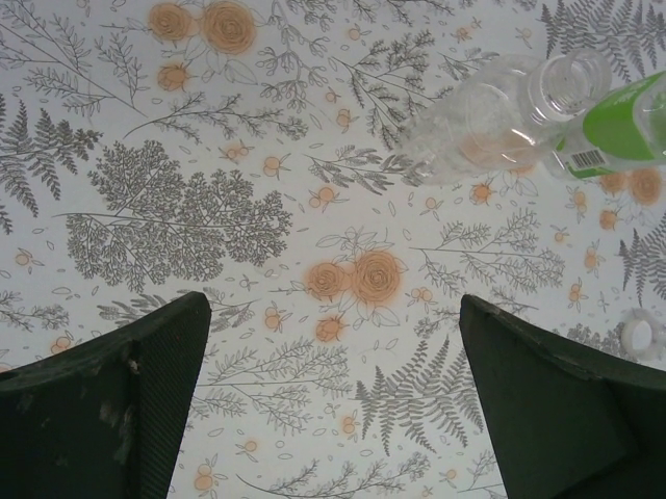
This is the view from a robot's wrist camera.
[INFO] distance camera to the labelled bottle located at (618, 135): 28.6 cm.
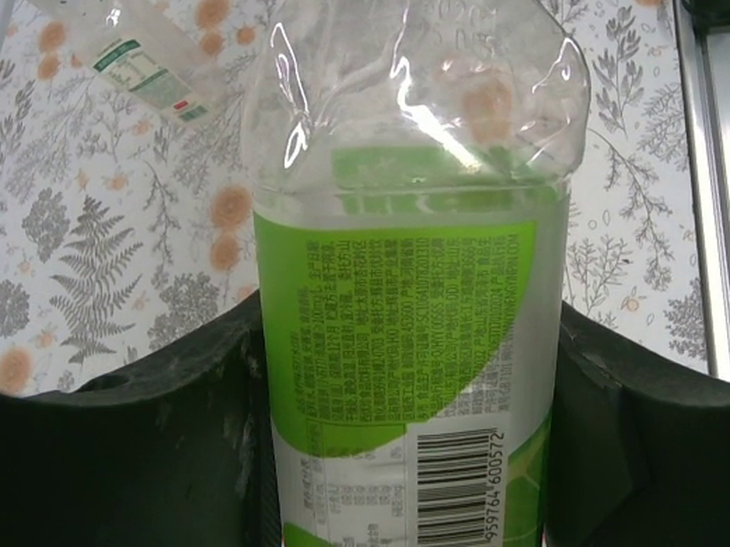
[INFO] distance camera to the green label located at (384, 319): 8.0 cm.
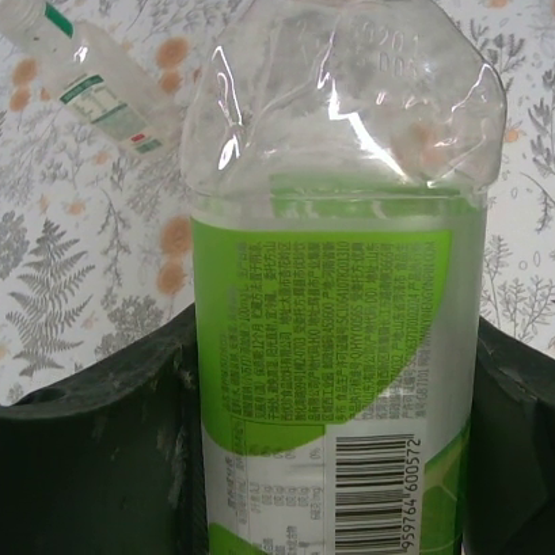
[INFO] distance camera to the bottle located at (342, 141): 7.9 cm.
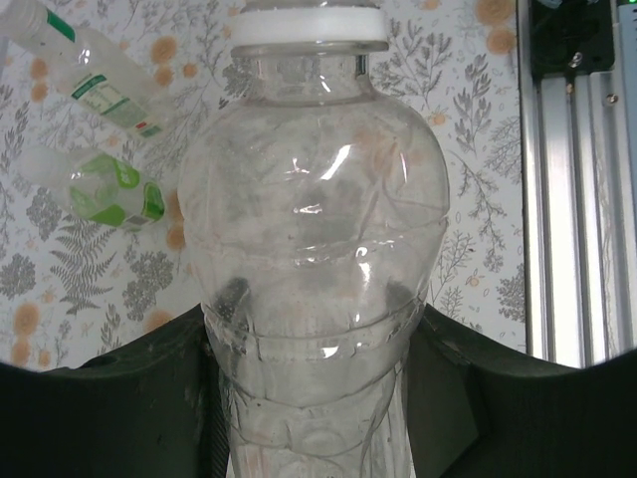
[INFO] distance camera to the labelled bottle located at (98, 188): 35.8 cm.
